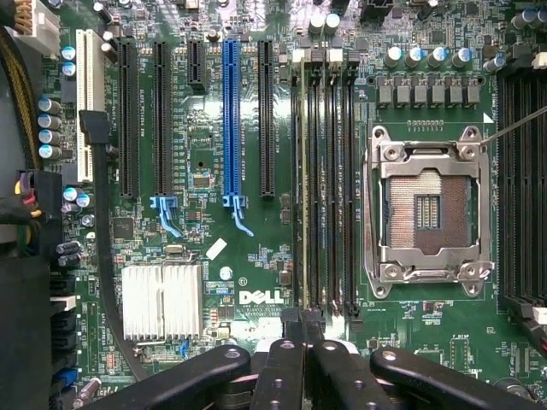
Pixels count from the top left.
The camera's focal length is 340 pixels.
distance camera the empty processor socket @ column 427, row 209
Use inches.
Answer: 7.9 inches
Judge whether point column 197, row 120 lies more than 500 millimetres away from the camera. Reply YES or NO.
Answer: NO
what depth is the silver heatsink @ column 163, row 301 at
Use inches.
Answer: 7.6 inches
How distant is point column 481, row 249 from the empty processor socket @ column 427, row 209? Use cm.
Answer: 4.1 centimetres
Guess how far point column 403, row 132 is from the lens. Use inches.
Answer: 8.0 inches
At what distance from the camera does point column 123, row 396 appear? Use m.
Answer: 0.077 metres
